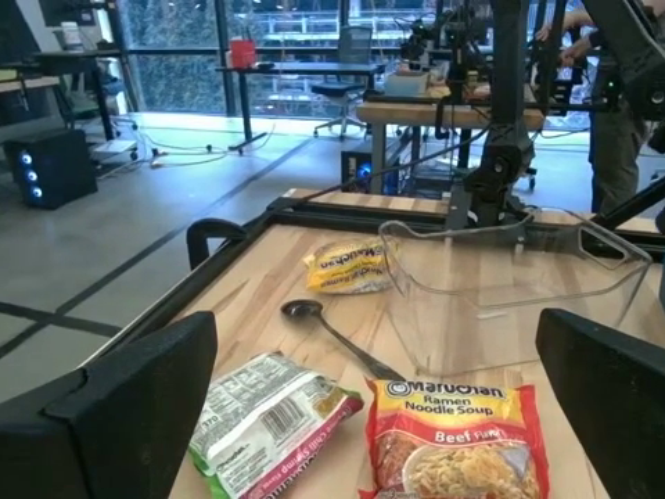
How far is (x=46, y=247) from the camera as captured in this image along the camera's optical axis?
274.9cm

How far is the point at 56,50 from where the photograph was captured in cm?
363.7

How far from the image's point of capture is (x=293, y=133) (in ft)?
17.157

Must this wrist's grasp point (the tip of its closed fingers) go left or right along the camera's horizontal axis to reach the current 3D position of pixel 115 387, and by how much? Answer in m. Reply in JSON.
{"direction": "left", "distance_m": 0.045}

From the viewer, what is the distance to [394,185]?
8.377ft

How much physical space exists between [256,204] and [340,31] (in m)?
2.196

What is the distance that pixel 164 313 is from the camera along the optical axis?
0.544 m

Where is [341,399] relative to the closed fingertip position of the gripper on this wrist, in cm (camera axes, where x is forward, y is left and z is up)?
(26.9, 0.5, -10.7)

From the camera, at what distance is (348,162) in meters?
2.721

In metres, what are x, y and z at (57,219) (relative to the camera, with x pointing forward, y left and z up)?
(3.135, 1.903, 0.206)

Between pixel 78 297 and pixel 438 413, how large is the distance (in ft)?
7.521

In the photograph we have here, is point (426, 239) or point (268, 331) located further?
point (426, 239)

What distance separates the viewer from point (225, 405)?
1.185 ft

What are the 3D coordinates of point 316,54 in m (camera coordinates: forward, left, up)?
(4.646, 0.162, 2.009)

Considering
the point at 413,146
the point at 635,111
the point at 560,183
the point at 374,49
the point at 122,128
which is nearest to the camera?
the point at 635,111

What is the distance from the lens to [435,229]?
745mm

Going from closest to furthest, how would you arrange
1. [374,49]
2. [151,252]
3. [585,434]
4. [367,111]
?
[585,434] → [367,111] → [151,252] → [374,49]

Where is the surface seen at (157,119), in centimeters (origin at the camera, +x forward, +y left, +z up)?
(544.2, 210.5, 155.6)

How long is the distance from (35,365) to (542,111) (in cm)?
223.2

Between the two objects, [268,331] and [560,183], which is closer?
[268,331]

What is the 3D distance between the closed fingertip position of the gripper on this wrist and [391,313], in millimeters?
445

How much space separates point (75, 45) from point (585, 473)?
438.4cm

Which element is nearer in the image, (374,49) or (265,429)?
(265,429)

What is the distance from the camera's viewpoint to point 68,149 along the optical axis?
3365 mm

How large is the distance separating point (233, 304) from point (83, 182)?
351.4 centimetres

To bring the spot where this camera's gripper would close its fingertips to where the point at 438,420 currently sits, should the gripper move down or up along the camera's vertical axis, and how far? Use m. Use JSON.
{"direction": "down", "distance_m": 0.113}

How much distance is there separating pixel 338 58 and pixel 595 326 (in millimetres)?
4766
